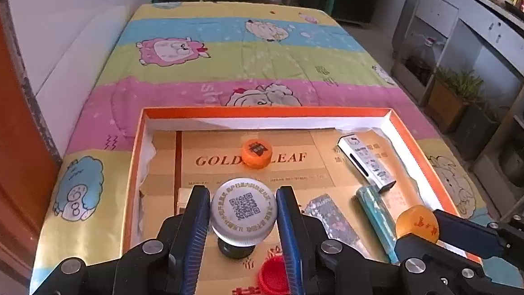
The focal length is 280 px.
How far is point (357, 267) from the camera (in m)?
0.068
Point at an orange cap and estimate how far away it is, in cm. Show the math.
Pixel: (255, 151)
Opposite edges: (241, 150), (271, 156)
Size in the image = √((271 - 241)² + (156 - 150)²) = 31 px
Physical size ≈ 3.0 cm
Distance from the camera = focal length × physical size / size in the image = 280 × 3.0 / 31 = 27.1 cm
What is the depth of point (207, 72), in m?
0.399
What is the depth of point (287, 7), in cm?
69.7
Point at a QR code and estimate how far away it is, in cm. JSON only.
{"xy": [243, 206], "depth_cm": 11.6}
